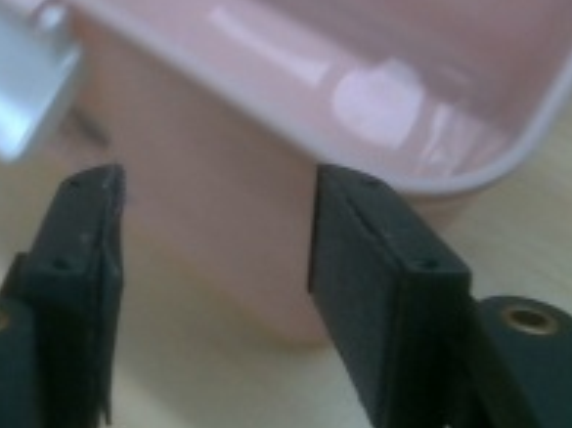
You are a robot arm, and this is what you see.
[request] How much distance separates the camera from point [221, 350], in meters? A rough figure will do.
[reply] The range from the camera to point [221, 350] is 0.23m.
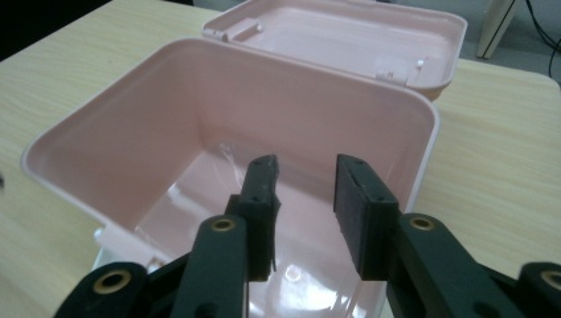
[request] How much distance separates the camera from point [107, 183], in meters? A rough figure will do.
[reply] The range from the camera to point [107, 183] is 0.23m.
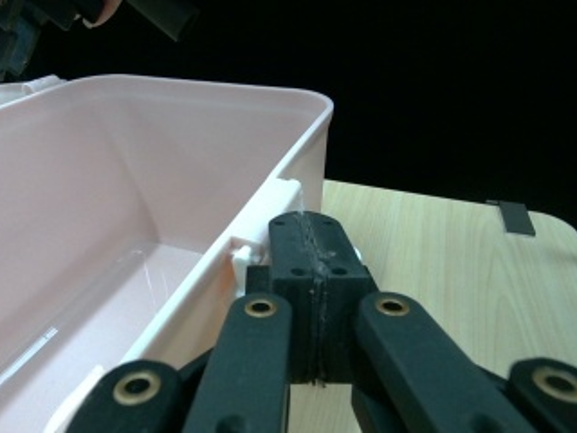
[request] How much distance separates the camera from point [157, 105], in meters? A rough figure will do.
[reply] The range from the camera to point [157, 105] is 0.23m.
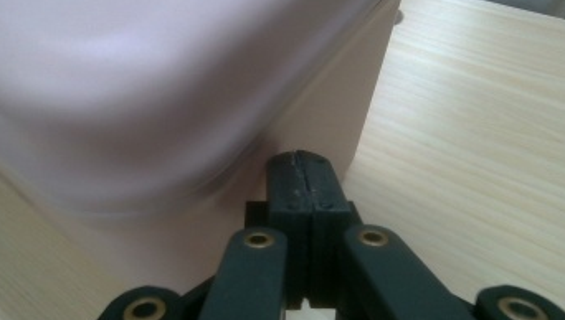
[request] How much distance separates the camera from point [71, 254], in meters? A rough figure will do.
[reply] The range from the camera to point [71, 254] is 0.19m.
